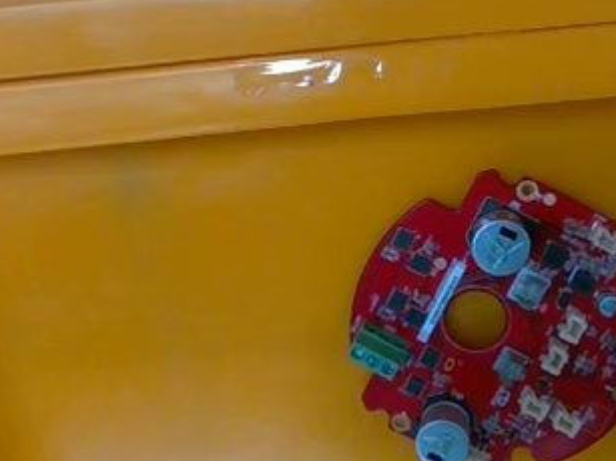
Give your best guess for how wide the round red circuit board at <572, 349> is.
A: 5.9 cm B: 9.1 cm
B: 9.1 cm
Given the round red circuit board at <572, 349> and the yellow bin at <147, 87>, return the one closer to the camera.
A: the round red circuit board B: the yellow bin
B: the yellow bin
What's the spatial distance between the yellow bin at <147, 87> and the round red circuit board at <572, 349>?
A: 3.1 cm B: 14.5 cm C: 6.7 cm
B: 14.5 cm
